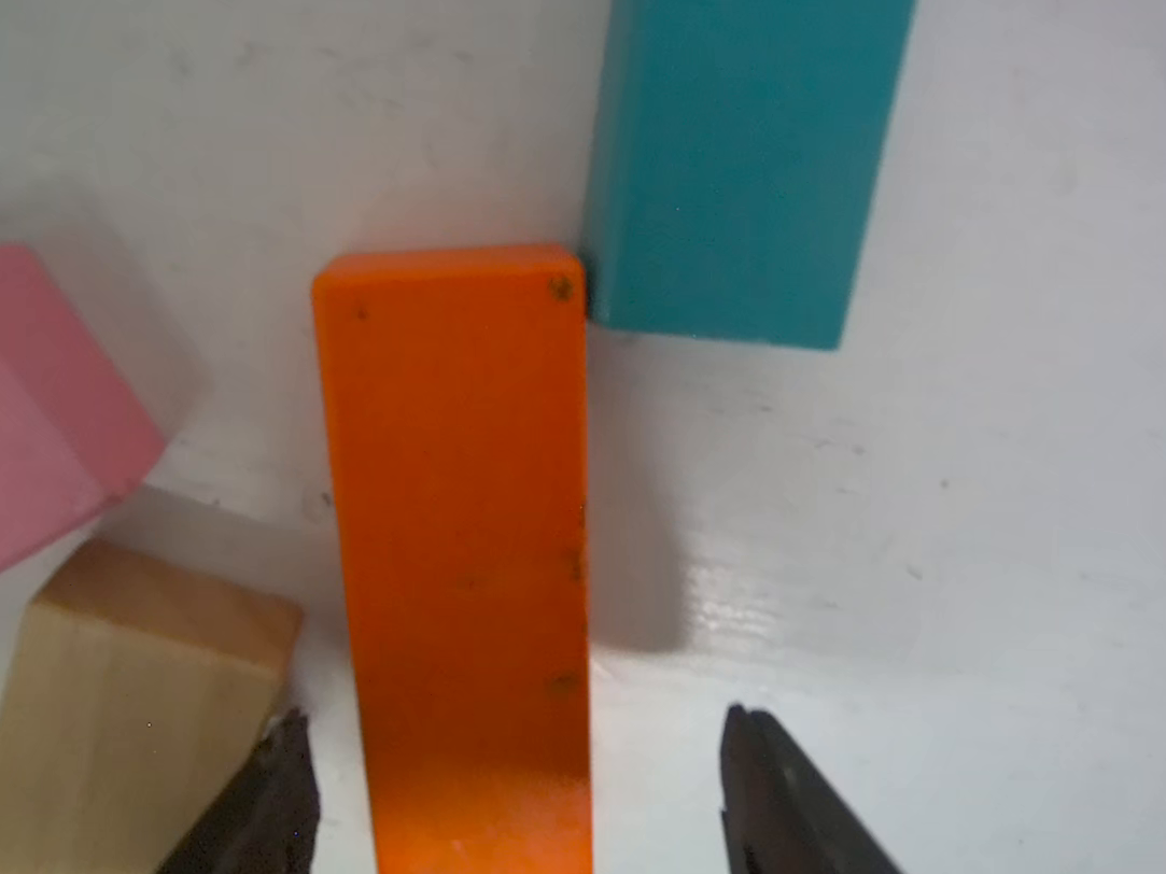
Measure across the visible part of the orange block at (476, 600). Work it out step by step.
Real size ≈ 2.7 cm
Opposite edges: (348, 608), (586, 595)
Apparent size = sqrt((586 - 348)^2 + (608 - 595)^2) = 238 px
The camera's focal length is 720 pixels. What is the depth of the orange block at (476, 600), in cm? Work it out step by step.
Depth = focal length * real size / apparent size = 720 * 2.7 / 238 = 8.2 cm
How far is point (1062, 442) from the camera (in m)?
0.102
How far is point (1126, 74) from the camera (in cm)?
8.7
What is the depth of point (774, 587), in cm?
10.6
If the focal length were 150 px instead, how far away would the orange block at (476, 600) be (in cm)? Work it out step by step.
Depth = focal length * real size / apparent size = 150 * 2.7 / 238 = 1.7 cm
